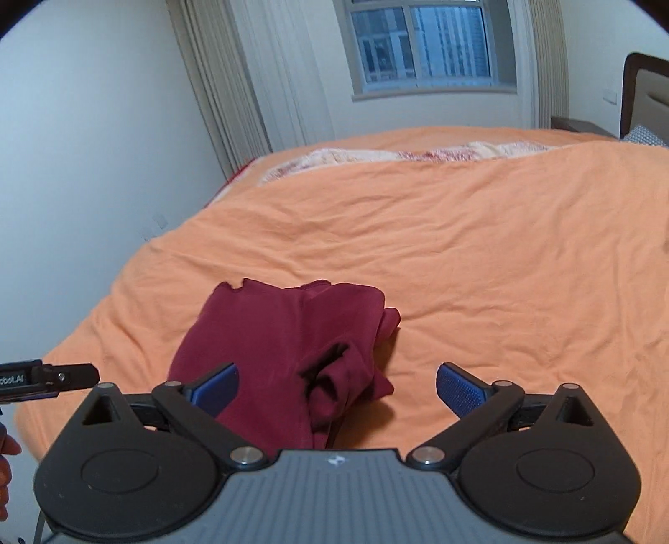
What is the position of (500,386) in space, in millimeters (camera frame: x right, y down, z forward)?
(54, 30, 89)

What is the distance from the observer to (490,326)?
36.4 centimetres

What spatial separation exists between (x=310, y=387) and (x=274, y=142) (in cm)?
270.6

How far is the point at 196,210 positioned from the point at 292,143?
1.017m

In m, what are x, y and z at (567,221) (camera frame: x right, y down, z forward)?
(0.446, -0.141, 0.468)

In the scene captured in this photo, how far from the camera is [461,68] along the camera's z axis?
2.250 metres

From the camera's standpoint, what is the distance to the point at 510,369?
0.315 m

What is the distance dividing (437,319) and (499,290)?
0.108m

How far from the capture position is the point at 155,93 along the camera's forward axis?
167.1 centimetres

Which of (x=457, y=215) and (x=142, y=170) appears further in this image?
(x=142, y=170)

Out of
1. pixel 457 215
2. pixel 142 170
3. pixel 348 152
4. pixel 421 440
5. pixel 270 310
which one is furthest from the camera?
pixel 142 170

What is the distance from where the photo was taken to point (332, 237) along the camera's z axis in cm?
56.6

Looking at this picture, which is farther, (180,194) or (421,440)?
(180,194)

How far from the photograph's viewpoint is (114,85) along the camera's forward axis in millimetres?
1279

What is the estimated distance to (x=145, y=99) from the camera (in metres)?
1.592

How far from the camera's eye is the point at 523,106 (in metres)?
1.902

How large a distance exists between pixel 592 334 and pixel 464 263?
0.226 metres

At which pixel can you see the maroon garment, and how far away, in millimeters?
(289, 356), 366 millimeters
